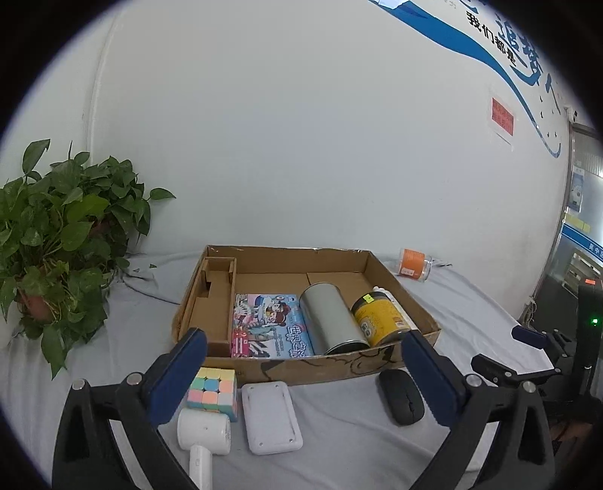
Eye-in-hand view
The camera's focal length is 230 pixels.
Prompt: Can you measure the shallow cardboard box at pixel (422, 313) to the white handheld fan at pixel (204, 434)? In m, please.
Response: Approx. 0.440 m.

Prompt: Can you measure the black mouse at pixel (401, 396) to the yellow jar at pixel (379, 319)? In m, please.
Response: Approx. 0.143 m.

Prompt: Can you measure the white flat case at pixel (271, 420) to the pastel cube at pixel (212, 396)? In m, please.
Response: Approx. 0.086 m.

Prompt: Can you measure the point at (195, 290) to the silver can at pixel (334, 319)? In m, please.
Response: Approx. 0.265 m.

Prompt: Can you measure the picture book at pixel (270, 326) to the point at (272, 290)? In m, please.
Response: Approx. 0.177 m.

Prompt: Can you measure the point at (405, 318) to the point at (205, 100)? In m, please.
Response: Approx. 0.735 m.

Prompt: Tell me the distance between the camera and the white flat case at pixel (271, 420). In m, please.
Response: Approx. 0.251 m.

